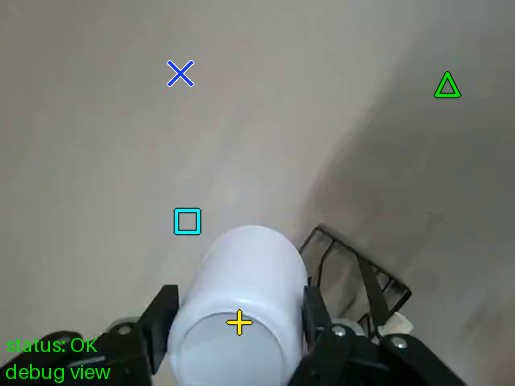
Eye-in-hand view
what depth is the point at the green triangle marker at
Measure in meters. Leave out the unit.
0.336
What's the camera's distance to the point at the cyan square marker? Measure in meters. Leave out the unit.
0.408
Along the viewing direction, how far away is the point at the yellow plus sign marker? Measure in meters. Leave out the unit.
0.126
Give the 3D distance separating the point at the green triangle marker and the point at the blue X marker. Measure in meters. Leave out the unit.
0.310
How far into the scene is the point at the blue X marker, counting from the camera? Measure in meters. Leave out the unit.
0.390
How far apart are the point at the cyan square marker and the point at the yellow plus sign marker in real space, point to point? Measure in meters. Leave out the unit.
0.295
